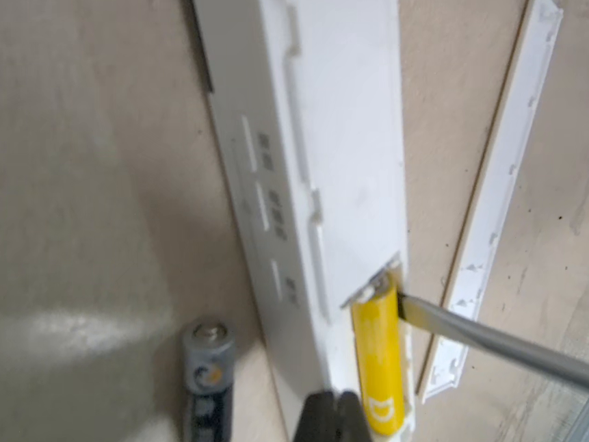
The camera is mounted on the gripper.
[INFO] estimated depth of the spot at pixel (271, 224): 8 centimeters
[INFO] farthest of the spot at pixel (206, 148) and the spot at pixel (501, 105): The spot at pixel (501, 105)
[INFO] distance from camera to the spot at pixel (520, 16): 15 centimeters
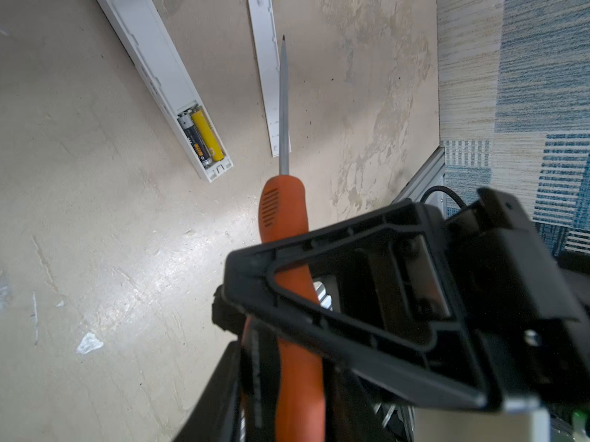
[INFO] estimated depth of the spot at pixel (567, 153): 52 centimeters
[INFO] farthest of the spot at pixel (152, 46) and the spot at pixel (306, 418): The spot at pixel (152, 46)
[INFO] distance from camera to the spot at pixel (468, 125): 60 centimeters
